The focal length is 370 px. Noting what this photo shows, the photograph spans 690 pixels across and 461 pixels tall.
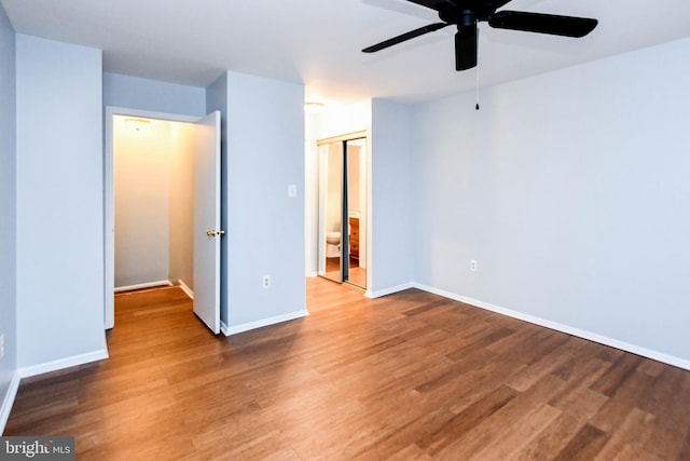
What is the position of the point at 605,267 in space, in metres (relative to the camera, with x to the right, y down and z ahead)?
(2.11, 0.30, 3.00)

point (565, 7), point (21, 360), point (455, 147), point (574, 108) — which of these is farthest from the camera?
point (455, 147)

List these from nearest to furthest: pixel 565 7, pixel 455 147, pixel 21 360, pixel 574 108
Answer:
pixel 565 7 < pixel 21 360 < pixel 574 108 < pixel 455 147

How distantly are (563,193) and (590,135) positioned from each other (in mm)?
507

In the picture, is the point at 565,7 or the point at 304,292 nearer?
the point at 565,7

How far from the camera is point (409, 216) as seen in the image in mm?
4582

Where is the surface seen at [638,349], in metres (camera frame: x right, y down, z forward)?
(2.26, 0.91, 2.85)

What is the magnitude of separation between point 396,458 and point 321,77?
2.92 meters

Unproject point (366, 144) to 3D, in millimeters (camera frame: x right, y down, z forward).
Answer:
(242, -992, 4258)

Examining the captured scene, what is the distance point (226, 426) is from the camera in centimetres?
198

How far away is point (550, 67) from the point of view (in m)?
3.12

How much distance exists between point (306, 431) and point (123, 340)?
2.02 metres

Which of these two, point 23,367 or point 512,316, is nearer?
point 23,367

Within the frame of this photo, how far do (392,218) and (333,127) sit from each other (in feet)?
4.64

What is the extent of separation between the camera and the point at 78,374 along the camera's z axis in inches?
99.6

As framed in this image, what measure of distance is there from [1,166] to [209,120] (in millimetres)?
1488

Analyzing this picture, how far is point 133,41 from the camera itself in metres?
2.52

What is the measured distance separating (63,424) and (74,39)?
2.40m

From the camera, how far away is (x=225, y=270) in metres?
3.26

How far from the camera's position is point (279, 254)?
3527 millimetres

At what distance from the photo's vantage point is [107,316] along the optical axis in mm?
3330

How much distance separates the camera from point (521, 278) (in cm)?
358

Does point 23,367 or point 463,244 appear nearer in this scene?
point 23,367
